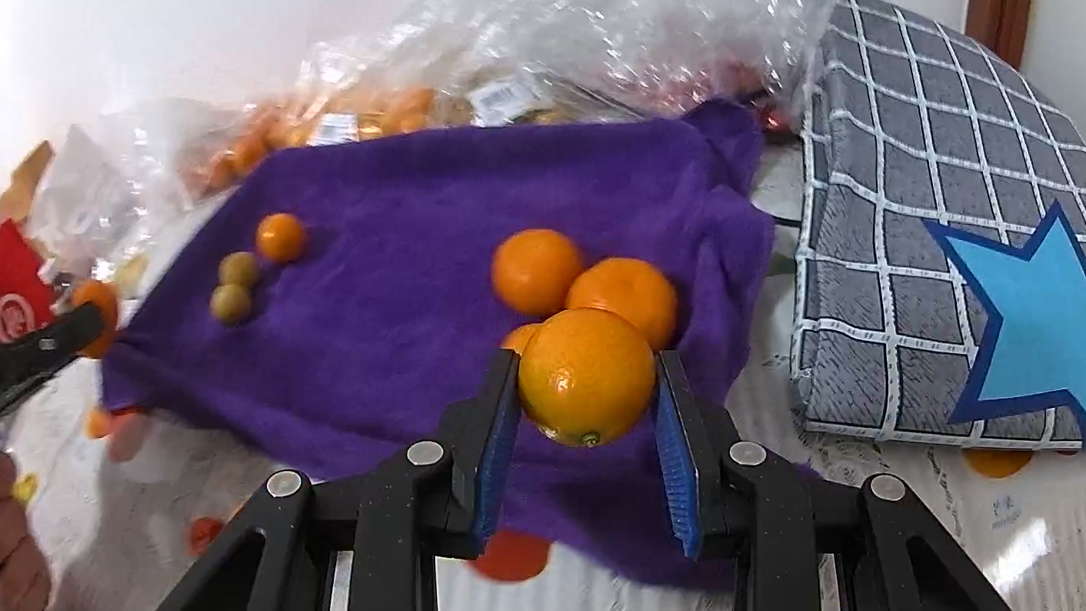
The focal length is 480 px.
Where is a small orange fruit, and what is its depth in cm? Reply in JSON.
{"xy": [536, 265], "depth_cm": 19.7}
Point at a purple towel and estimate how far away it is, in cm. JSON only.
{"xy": [352, 352], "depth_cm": 20.5}
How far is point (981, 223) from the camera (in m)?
0.18
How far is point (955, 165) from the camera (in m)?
0.21
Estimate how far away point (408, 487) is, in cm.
6.9
